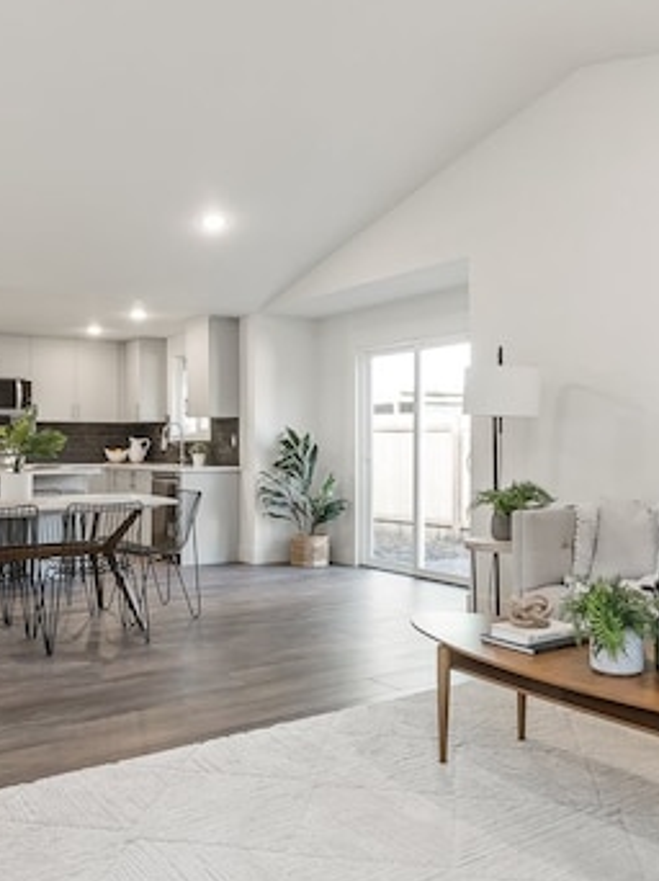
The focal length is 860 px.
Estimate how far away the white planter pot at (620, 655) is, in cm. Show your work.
Edge pixels: (586, 650), (646, 650)
Physical size ≈ 17.2 cm
Apparent size = 646 - 586 = 60 px
Distance from the camera = focal length * physical size / apparent size = 860 * 17.2 / 60 = 246.5 cm
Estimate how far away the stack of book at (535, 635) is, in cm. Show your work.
Edge pixels: (482, 636), (577, 639)
Physical size ≈ 31.2 cm
Apparent size = sqrt((577 - 482)^2 + (639 - 636)^2) = 95 px
Distance from the camera = focal length * physical size / apparent size = 860 * 31.2 / 95 = 282.4 cm
